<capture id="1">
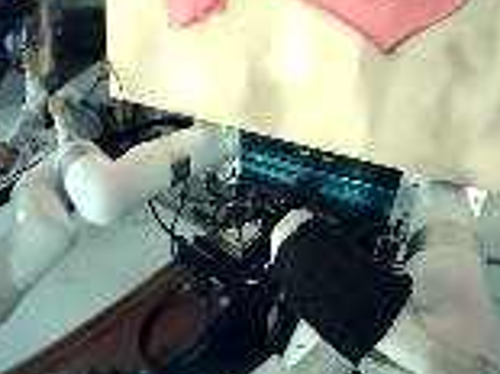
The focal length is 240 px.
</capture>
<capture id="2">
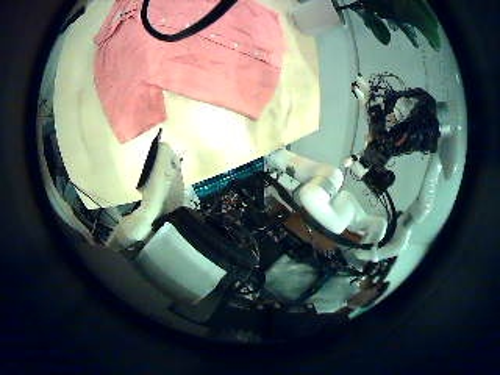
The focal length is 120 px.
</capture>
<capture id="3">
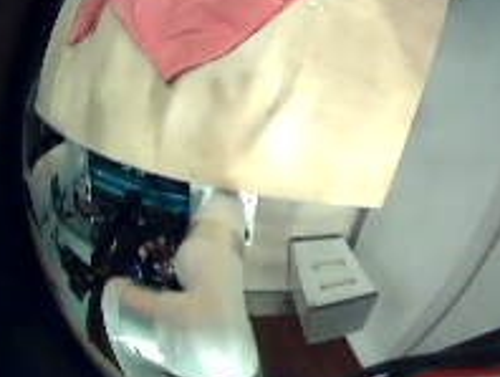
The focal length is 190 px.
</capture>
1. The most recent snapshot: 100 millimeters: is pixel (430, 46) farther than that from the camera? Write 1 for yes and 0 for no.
1
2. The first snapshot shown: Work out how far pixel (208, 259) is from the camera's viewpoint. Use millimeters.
301
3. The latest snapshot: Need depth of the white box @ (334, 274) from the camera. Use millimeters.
1006
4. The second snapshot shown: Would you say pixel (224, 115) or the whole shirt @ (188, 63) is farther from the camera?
pixel (224, 115)
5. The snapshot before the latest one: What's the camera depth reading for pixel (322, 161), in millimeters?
1184
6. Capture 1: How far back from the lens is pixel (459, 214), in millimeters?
233
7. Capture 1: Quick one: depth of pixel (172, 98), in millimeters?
515
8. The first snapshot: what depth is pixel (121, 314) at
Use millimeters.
1316
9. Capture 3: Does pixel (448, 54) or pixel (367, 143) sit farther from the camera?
pixel (448, 54)
